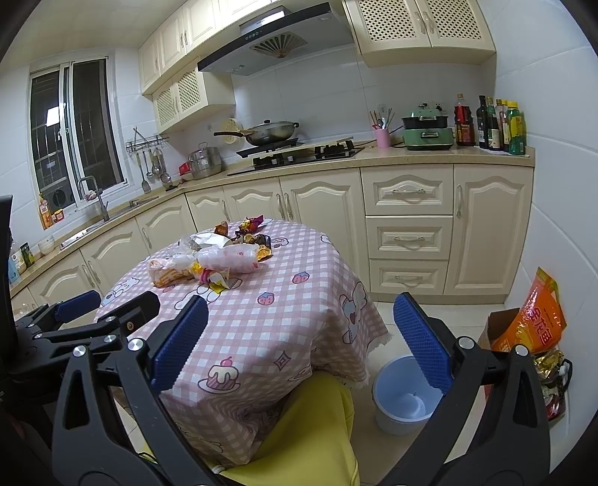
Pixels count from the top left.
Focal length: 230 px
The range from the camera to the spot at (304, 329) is 27 cm.
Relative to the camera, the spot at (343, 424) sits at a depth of 29 cm.
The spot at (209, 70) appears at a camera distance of 115 cm.
